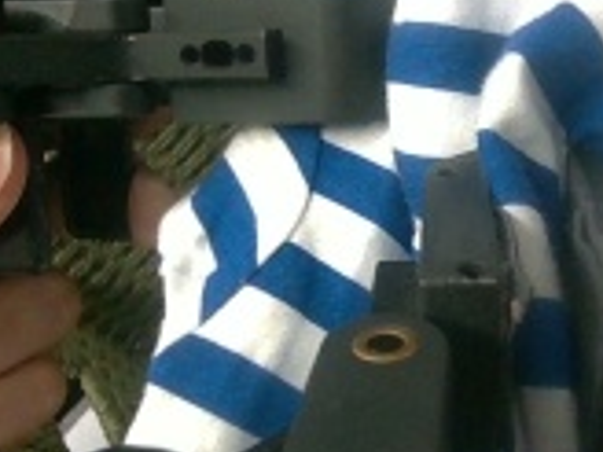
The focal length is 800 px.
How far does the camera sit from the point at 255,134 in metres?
0.144

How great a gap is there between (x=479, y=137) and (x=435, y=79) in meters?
0.010

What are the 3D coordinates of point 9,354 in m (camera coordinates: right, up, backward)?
(-0.057, -0.026, -0.175)

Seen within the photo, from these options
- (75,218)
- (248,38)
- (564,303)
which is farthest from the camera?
(75,218)

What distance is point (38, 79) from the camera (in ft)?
0.431

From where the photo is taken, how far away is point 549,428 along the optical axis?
85 millimetres

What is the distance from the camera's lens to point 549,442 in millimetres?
85

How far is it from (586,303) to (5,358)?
0.430 feet

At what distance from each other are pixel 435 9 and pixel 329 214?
5.0 cm

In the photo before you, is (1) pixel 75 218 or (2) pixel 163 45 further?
(1) pixel 75 218

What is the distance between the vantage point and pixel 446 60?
98 millimetres

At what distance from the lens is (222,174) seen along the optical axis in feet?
0.481

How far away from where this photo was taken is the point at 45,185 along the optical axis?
17.4 cm

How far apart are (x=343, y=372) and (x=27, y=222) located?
0.333 ft

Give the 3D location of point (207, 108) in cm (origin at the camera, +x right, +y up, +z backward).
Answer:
(-1.5, 2.0, -13.7)

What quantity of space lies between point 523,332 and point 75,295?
0.398ft

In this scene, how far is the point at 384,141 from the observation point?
0.446 ft

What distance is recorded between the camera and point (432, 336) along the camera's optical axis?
0.228ft

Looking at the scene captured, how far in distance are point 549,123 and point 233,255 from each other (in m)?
0.066

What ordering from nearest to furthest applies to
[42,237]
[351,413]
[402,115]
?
[351,413] < [402,115] < [42,237]

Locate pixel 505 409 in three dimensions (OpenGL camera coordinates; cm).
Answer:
(2.0, -1.8, -7.6)

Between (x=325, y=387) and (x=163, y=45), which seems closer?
(x=325, y=387)
